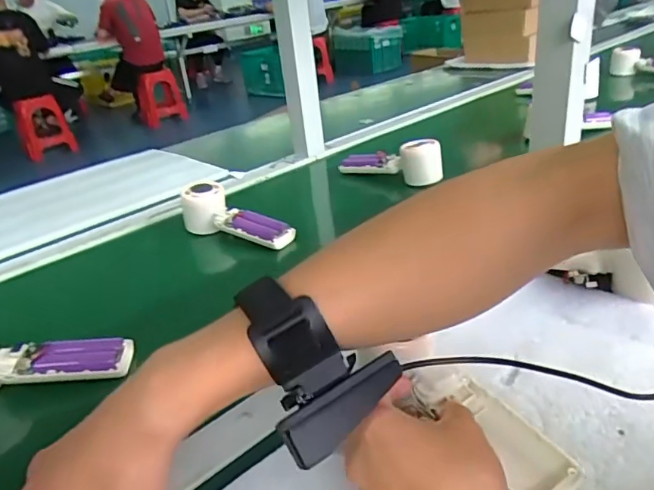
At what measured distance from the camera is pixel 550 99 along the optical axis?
1.804 feet

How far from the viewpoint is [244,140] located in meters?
1.290

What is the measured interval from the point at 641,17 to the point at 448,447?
7.386ft

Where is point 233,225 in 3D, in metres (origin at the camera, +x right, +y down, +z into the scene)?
(-0.116, -0.024, 0.652)

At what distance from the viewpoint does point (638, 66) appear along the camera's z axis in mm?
1225

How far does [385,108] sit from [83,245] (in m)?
1.022

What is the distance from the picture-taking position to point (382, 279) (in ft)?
0.832

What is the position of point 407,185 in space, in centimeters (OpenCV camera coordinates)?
(11.7, -8.7, 76.5)

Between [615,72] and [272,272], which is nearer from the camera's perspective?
[272,272]

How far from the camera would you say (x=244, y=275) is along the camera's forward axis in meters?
0.614

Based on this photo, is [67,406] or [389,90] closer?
[67,406]

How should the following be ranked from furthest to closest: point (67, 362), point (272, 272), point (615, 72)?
point (615, 72) > point (272, 272) > point (67, 362)

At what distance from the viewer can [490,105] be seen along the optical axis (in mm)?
1199

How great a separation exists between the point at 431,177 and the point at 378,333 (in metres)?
0.522

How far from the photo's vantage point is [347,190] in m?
0.809

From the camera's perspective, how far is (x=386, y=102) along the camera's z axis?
148.6cm

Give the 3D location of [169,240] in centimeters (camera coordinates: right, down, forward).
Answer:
(-20.9, -0.6, 69.7)

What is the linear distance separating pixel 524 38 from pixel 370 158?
0.868 m

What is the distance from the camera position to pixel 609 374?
38.1 centimetres

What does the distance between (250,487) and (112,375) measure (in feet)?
0.614

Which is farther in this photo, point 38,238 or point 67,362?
point 38,238

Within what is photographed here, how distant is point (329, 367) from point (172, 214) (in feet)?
1.762

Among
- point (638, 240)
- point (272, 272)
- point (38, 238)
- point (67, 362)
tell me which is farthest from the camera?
point (38, 238)
